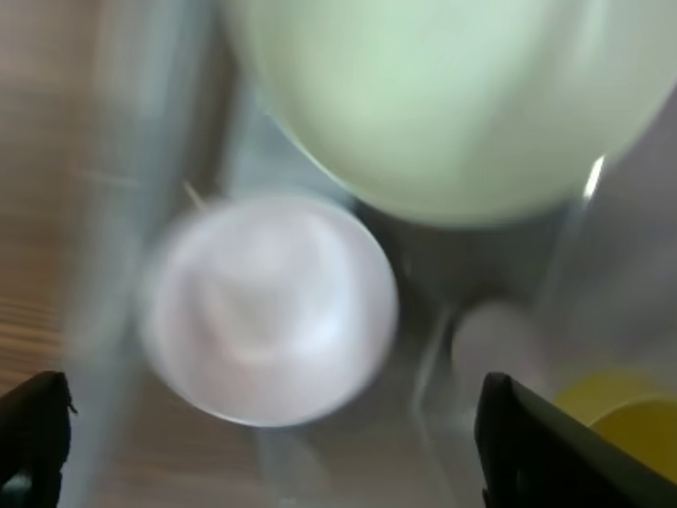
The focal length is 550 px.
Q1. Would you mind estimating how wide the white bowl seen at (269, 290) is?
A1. ~14.6 centimetres

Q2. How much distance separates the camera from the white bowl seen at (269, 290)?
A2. ~32.1 centimetres

